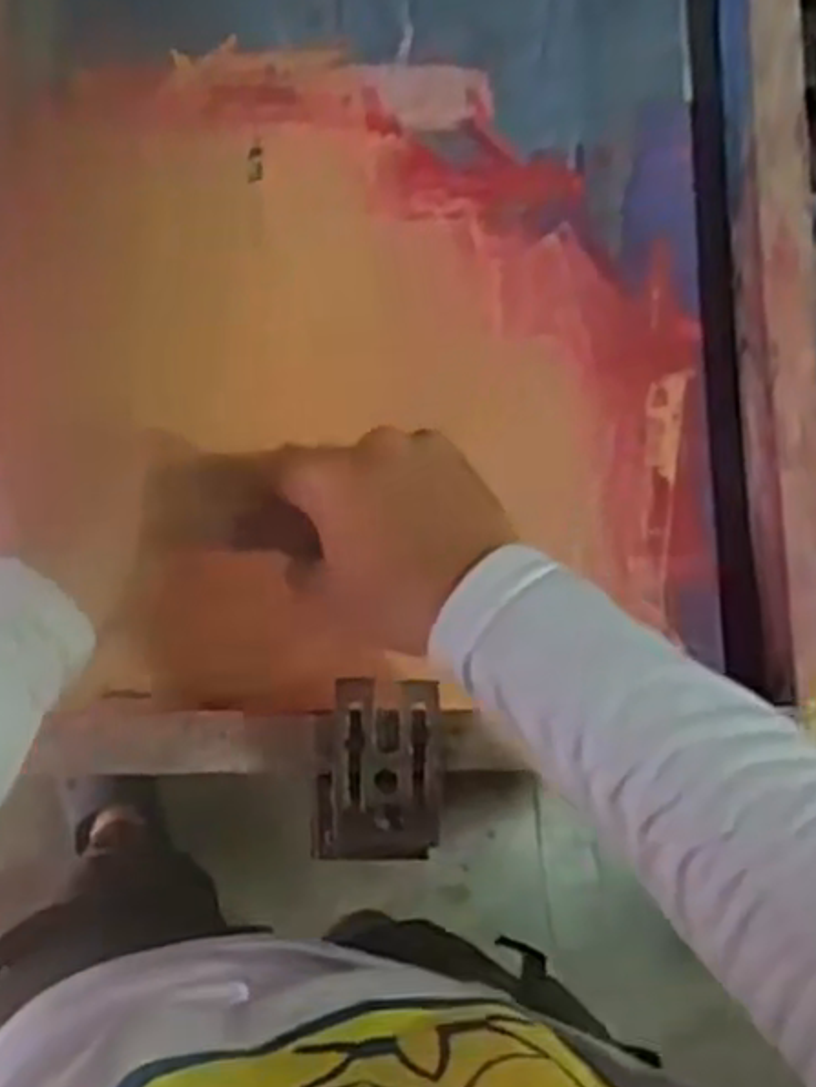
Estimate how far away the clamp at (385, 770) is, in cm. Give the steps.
Endpoints: (377, 681), (377, 861)
Actual size ≈ 8.8 cm
Size in pixels = 861 - 681 = 180 px
Focal length ≈ 1160 px
Depth = focal length × actual size / size in pixels = 1160 × 8.8 / 180 = 56.7 cm
